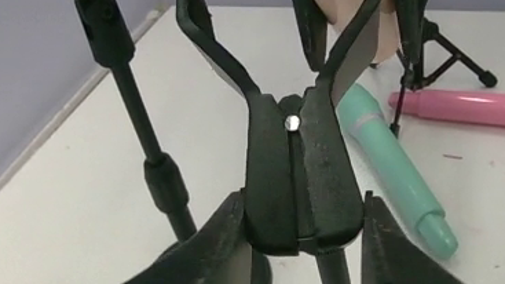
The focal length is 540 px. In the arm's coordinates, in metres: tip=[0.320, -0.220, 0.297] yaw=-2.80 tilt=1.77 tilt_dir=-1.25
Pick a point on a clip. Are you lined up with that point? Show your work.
Clip: pixel (288, 149)
Where the gripper would land if lowered vertically: (309, 209)
Error right in the image ≈ -0.002 m
Error up in the image ≈ 0.000 m
Image right, in the arm's axes = (cos(yaw), sin(yaw)) = (cos(-2.80), sin(-2.80)) = (-0.942, -0.335)
Image up, in the arm's axes = (-sin(yaw), cos(yaw)) = (0.335, -0.942)
Move = error right × image right + error up × image up = -0.002 × (-0.942, -0.335) + 0.000 × (0.335, -0.942) = (0.002, 0.001) m
Goal = tip + move = (0.320, -0.220) + (0.002, 0.001) = (0.322, -0.219) m
Distance to move = √(0.002² + 0.001²) = 0.002 m
Lined up (within 0.02 m)? 0.002 < 0.02, so yes
